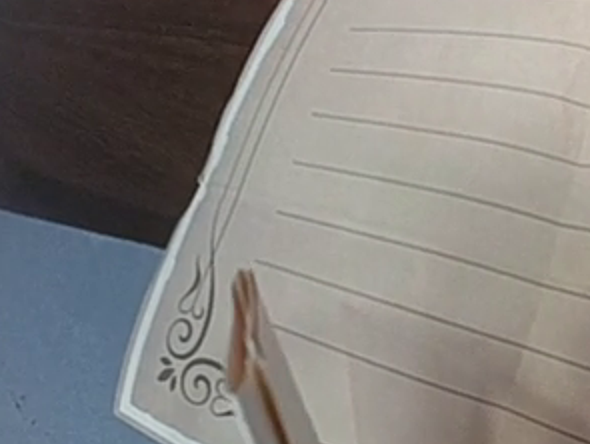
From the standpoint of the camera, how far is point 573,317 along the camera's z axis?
11.3 centimetres

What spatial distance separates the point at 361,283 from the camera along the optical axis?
14.2 cm

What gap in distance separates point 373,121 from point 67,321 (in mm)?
119

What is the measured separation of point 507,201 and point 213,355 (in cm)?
8.0

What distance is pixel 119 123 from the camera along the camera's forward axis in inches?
8.69

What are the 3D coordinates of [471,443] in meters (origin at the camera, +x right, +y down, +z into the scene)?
(0.033, 0.041, 0.120)

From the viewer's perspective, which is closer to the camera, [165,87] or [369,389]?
[369,389]

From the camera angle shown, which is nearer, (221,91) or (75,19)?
(221,91)

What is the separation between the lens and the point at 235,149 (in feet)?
0.59

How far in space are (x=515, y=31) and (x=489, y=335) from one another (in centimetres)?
6.2

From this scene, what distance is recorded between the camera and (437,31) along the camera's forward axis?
0.472 ft

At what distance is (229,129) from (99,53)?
0.09m

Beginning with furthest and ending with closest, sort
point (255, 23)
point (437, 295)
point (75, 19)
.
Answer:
point (75, 19) > point (255, 23) > point (437, 295)

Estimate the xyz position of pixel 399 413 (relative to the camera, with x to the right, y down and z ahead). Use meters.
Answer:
(0.021, 0.038, 0.131)

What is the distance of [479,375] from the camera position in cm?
12.2

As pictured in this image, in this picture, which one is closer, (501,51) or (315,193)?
(501,51)

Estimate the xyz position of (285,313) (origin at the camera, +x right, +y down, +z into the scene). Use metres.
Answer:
(-0.002, 0.021, 0.153)

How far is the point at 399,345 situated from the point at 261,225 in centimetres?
4.8

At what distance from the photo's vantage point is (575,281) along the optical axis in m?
0.11

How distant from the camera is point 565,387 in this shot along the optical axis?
11.2 centimetres

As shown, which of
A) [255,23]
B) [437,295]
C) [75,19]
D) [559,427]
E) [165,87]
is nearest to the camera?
[559,427]

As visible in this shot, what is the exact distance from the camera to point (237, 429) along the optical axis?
0.496 ft

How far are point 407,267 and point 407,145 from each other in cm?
2.6
